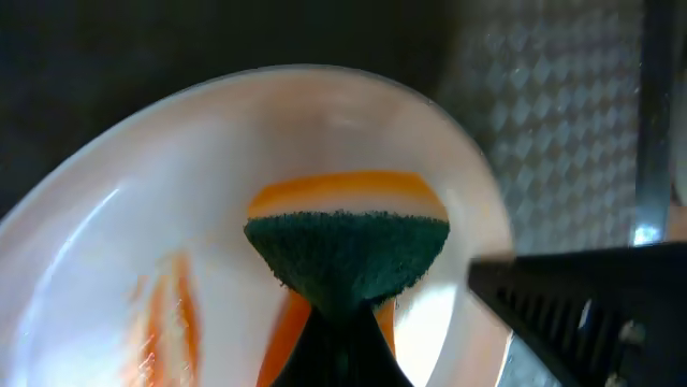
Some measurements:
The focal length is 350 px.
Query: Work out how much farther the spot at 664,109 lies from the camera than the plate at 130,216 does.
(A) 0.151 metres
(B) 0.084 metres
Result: (A) 0.151 metres
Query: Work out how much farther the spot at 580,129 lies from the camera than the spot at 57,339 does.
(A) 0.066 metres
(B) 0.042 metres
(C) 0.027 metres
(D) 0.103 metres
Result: (D) 0.103 metres
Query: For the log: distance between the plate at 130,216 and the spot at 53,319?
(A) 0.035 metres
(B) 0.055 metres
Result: (A) 0.035 metres
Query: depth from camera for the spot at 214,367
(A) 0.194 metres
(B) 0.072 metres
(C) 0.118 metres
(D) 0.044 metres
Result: (C) 0.118 metres
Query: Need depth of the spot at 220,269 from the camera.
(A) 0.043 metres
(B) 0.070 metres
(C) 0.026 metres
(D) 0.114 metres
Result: (D) 0.114 metres
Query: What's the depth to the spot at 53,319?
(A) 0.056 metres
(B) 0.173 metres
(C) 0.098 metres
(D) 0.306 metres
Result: (C) 0.098 metres
